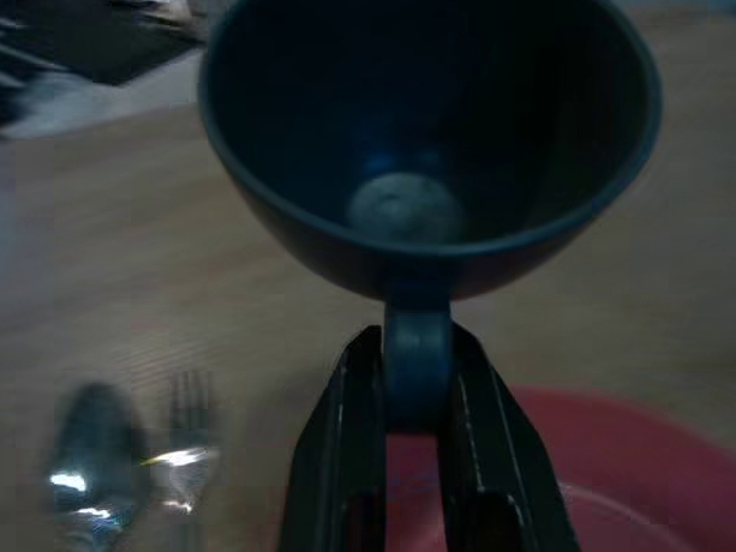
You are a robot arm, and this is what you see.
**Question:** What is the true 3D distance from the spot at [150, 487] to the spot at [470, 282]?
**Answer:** 175 millimeters.

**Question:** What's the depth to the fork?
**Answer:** 211 millimeters.

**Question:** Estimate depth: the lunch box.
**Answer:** No lunch box in this image.

